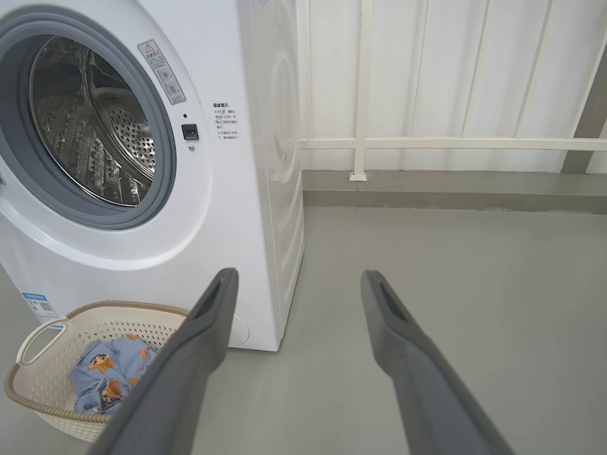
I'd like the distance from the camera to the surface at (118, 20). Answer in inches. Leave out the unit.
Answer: 14.4
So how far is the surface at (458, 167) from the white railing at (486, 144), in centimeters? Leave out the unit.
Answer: 16.5
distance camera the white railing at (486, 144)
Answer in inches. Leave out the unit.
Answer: 45.7
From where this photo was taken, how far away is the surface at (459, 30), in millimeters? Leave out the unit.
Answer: 1030
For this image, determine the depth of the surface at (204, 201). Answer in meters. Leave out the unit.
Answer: 0.479
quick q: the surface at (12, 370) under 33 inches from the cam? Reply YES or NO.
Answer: YES.
